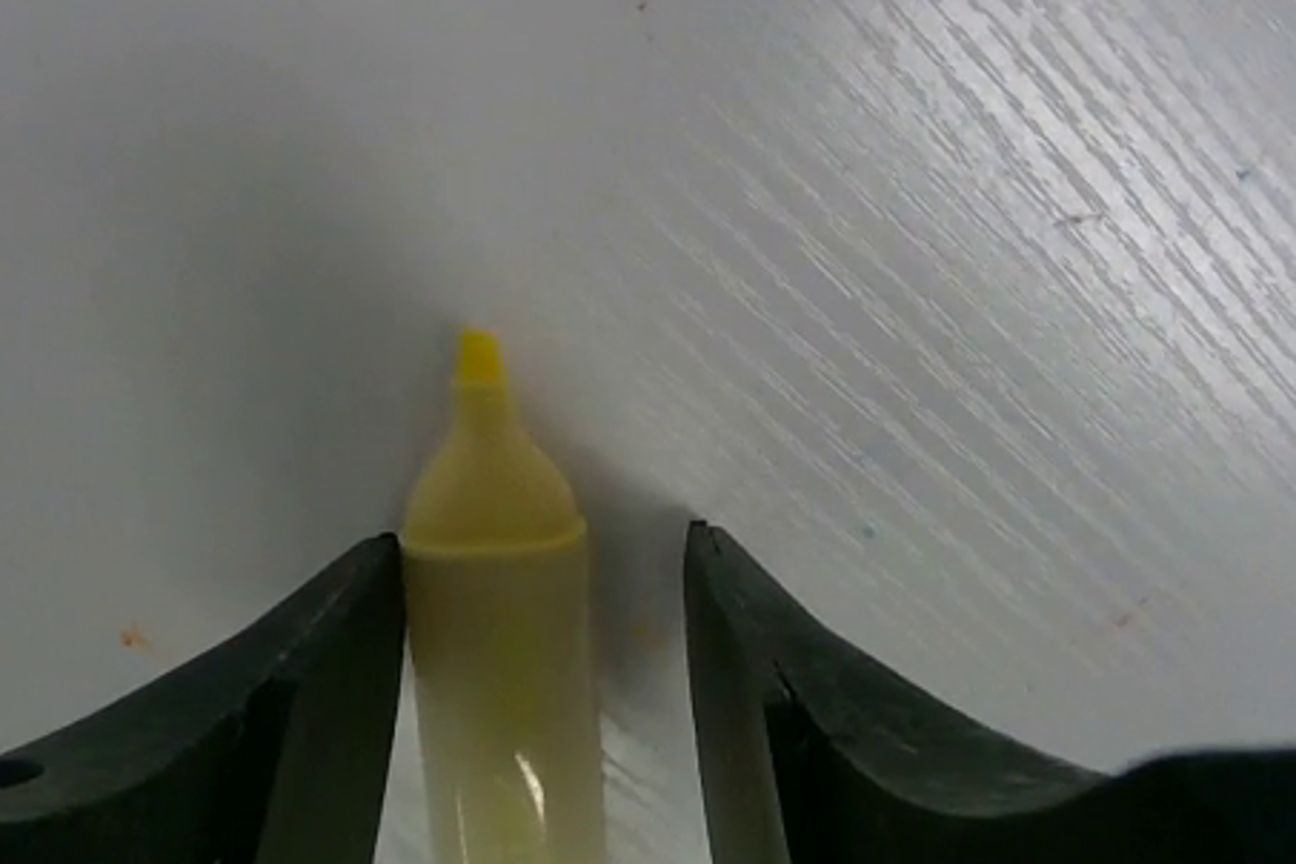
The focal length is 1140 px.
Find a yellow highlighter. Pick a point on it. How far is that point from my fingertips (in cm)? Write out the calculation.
Where the fingertips would meet: pixel (543, 552), depth ≈ 14.9 cm
Yellow highlighter: pixel (493, 539), depth ≈ 13.6 cm
Ahead = object depth − fingertip depth = 13.6 − 14.9 = -1.3 cm
Right of the fingertips ≈ -0.6 cm
Down from the fingertips ≈ -0.3 cm
Distance = √(ahead² + right² + down²) = √((-1.3)² + (-0.6)² + (-0.3)²) = 1.5 cm
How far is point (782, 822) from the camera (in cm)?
6.5
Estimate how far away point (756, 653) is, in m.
0.098
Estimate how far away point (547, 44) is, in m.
0.134
